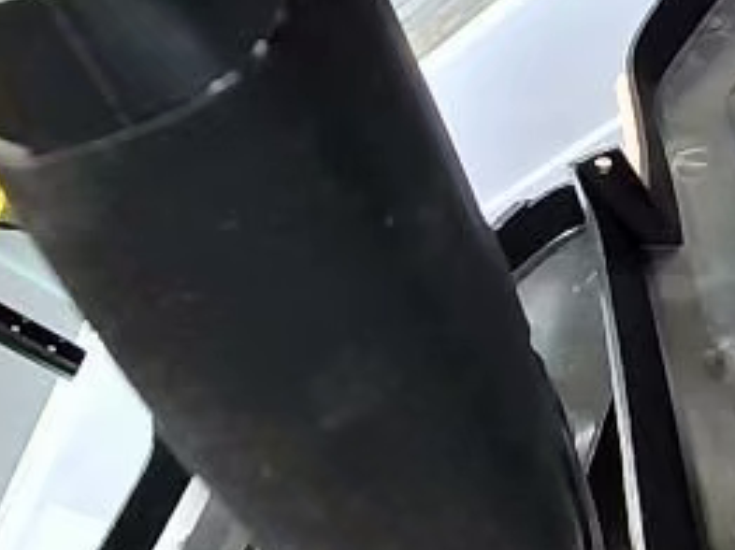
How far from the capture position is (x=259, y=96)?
2.64 inches

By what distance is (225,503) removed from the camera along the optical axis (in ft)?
0.326

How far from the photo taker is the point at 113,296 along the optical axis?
0.256 ft

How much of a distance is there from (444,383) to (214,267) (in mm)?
27

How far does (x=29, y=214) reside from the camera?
7.5 cm

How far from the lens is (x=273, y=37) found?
0.066m

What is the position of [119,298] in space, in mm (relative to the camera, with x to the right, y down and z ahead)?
(-22, 2, 78)

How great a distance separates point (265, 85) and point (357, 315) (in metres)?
0.024

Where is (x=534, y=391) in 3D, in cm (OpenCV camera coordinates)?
(1.9, 1.3, 9.8)

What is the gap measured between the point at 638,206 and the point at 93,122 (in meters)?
0.204

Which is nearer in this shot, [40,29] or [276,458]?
[40,29]

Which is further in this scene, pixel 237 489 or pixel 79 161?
pixel 237 489

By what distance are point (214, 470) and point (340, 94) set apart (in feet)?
0.145

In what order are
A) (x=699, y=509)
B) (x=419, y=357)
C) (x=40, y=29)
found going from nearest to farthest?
(x=40, y=29), (x=419, y=357), (x=699, y=509)

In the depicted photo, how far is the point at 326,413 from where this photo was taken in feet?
0.280

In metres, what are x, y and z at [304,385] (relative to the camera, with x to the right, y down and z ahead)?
(-0.006, 0.010, 0.083)

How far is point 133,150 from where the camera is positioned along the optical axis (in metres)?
0.067

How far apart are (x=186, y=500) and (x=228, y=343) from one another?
1.348 ft

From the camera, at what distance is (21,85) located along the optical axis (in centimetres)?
6.5

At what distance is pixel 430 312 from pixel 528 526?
0.032 metres

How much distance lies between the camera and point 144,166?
0.224ft

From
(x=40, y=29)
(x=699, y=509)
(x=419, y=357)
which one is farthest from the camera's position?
(x=699, y=509)

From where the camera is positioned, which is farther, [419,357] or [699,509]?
[699,509]
